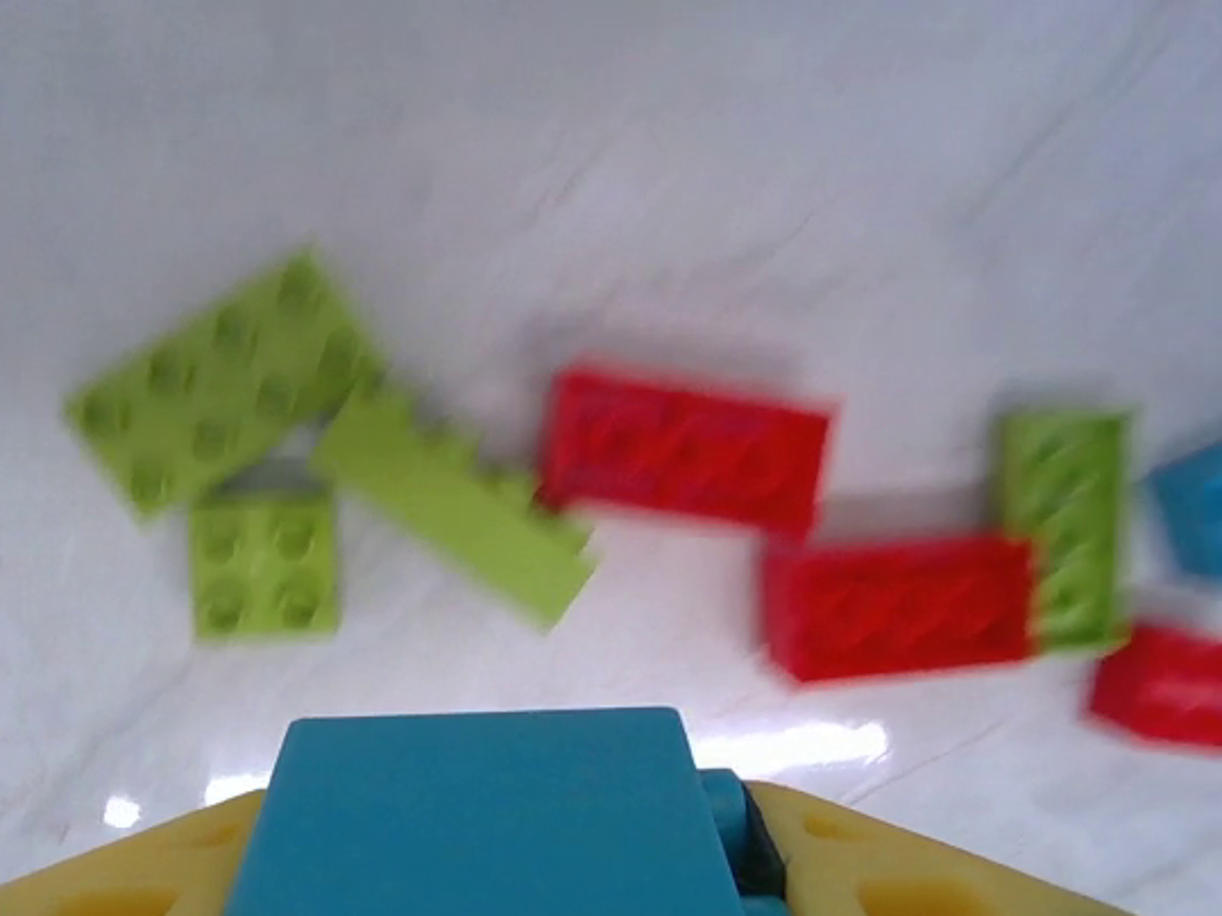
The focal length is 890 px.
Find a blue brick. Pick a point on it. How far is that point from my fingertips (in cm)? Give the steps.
Where the fingertips would meet: pixel (509, 840), depth ~ 9.3 cm
Blue brick: pixel (481, 876), depth ~ 6.4 cm
Forward = object depth - fingertip depth = 6.4 - 9.3 = -2.9 cm
Right of the fingertips ~ -0.2 cm
Down from the fingertips ~ -0.8 cm
Straight-line distance = sqrt(forward**2 + right**2 + down**2) = sqrt((-2.9)**2 + (-0.2)**2 + (-0.8)**2) = 3.0 cm
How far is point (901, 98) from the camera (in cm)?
22.1
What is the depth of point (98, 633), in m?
0.211
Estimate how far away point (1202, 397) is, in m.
0.241
